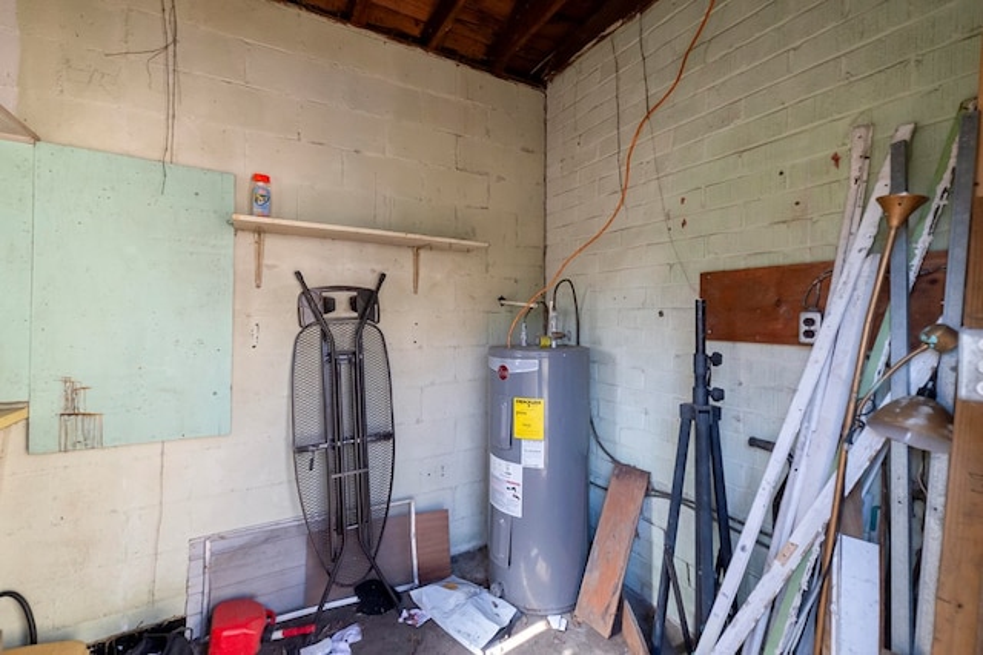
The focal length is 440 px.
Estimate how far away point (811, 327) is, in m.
1.451
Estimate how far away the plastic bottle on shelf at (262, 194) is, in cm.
193.7
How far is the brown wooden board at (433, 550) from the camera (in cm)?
231.1
